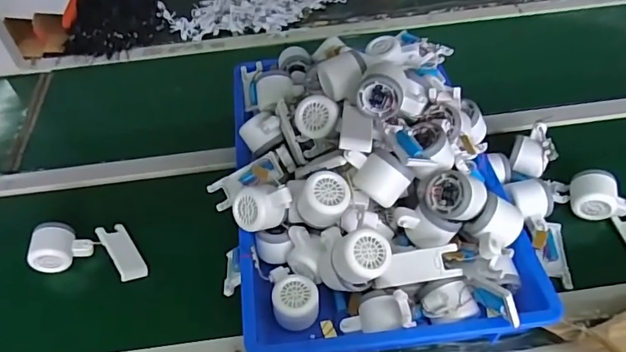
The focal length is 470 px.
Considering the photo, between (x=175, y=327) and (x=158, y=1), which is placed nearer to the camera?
(x=175, y=327)

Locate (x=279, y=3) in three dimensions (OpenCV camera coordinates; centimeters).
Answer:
(-7.7, -38.9, 107.5)

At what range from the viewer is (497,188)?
65.9cm

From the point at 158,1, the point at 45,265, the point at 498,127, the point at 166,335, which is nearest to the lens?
the point at 45,265

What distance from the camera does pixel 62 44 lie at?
3.437ft

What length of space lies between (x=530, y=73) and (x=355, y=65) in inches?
27.83

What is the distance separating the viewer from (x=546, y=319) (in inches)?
21.45

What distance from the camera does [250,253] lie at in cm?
60.7

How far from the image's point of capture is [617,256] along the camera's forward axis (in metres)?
0.691

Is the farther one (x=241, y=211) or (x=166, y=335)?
(x=166, y=335)

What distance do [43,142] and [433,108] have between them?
0.711 metres

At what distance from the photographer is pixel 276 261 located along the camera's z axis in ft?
2.112

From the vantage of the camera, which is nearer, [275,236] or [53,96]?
[275,236]

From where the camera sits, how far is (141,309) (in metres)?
0.747

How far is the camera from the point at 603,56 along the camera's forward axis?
3.771 ft

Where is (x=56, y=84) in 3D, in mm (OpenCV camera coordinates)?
(-522, -187, 947)

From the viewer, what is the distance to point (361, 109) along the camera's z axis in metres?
0.603

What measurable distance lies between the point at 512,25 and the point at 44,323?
1.106 metres

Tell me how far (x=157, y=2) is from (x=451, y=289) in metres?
0.976

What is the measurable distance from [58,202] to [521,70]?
103.5cm

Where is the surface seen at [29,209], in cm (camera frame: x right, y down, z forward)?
(-44.0, 5.2, 71.5)

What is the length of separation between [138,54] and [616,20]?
1078mm

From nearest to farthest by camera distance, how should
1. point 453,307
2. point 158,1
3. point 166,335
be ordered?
point 453,307 → point 166,335 → point 158,1
